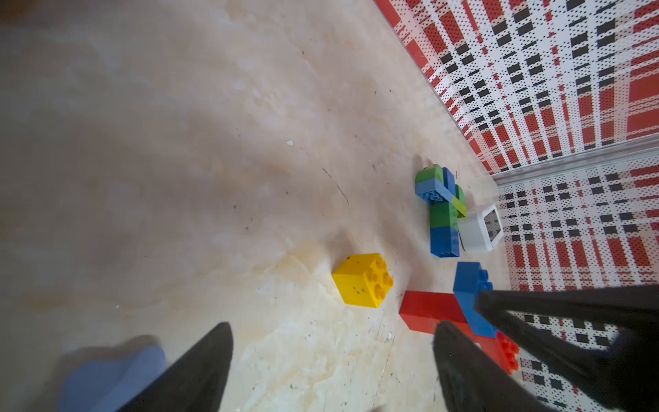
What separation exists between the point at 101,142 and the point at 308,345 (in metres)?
0.185

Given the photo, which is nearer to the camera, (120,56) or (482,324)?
(120,56)

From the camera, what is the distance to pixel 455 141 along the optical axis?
0.566m

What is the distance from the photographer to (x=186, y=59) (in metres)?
0.162

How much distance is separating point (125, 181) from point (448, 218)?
0.381 meters

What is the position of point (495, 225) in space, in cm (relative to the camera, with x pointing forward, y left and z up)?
(49.1, -34.5, -4.3)

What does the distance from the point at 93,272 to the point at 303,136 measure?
17.1 centimetres

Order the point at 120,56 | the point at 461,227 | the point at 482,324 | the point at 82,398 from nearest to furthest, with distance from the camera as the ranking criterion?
the point at 82,398 → the point at 120,56 → the point at 482,324 → the point at 461,227

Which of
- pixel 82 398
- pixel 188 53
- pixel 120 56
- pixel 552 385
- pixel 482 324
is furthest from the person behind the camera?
pixel 552 385

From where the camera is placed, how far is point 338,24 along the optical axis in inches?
11.95

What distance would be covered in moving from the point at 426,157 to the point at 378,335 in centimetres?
30.0

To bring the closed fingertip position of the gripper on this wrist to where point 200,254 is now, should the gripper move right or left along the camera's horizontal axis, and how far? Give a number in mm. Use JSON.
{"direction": "left", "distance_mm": 84}

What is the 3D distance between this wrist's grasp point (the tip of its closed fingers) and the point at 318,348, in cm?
11.8

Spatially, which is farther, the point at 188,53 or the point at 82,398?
the point at 188,53

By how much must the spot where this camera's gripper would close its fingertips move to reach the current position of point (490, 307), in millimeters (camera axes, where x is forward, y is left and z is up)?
(44, -95, -8)

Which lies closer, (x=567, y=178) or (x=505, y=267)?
(x=505, y=267)

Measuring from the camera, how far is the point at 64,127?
0.378ft

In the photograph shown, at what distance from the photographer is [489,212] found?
0.477m

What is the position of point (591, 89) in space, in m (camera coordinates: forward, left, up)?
(0.530, -0.595, 0.245)

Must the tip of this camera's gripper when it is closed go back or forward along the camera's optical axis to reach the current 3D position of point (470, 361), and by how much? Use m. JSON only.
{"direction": "back", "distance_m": 0.023}

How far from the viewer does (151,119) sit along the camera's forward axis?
14.1 centimetres

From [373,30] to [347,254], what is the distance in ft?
1.111

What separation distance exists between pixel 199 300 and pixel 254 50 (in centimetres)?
19.2

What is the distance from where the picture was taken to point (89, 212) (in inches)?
4.56

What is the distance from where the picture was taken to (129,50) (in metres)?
0.140

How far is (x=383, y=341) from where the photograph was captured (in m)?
0.252

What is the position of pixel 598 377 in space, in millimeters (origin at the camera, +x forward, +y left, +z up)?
(122, -141, -86)
